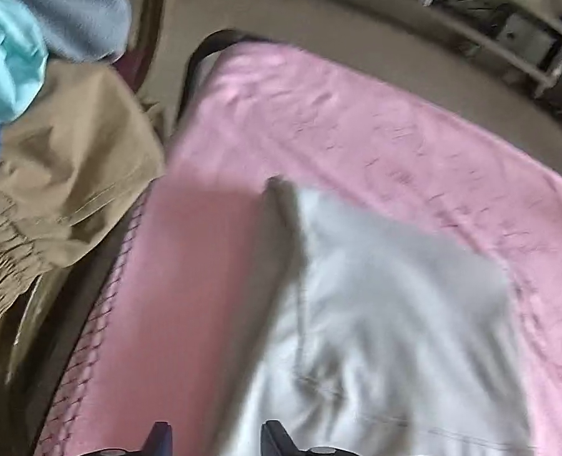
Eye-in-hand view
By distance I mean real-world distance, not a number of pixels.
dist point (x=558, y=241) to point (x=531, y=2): 2.10 metres
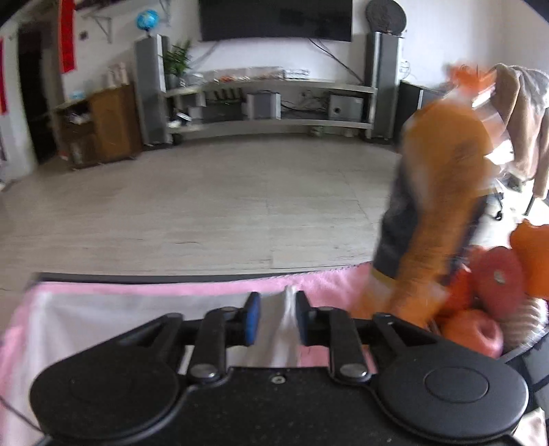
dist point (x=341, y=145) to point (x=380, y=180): 0.62 metres
